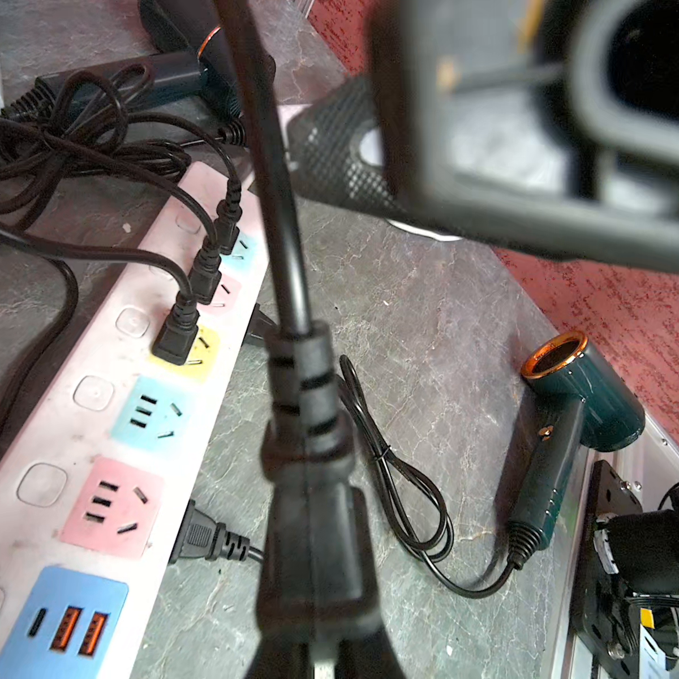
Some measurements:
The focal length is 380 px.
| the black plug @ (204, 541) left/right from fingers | Left by 5.9 cm |
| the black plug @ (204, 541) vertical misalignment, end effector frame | Down by 8.2 cm |
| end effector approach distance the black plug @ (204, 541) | 6.4 cm |
